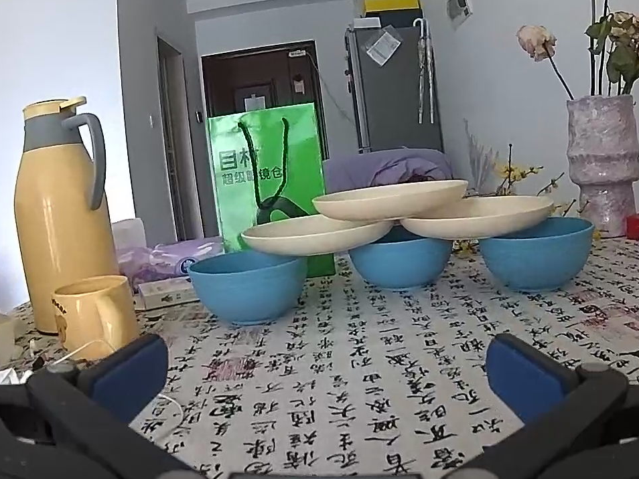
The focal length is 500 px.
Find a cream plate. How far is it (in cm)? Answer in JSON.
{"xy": [406, 199], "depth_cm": 57.9}
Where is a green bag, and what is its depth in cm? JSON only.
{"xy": [265, 154], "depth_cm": 75.5}
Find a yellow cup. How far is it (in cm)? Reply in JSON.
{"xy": [94, 311], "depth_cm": 46.1}
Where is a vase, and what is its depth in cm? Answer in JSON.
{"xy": [603, 142], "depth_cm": 71.9}
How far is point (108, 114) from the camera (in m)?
2.753
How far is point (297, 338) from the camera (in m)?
0.500
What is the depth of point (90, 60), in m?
2.708
